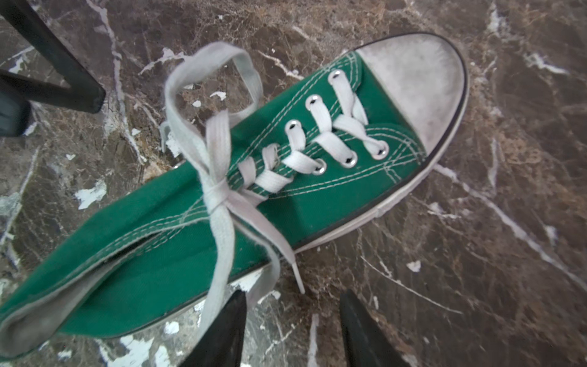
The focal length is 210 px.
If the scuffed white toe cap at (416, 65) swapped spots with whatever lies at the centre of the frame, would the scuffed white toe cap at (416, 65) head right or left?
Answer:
left
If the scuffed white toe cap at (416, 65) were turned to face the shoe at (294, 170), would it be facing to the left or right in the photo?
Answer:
left
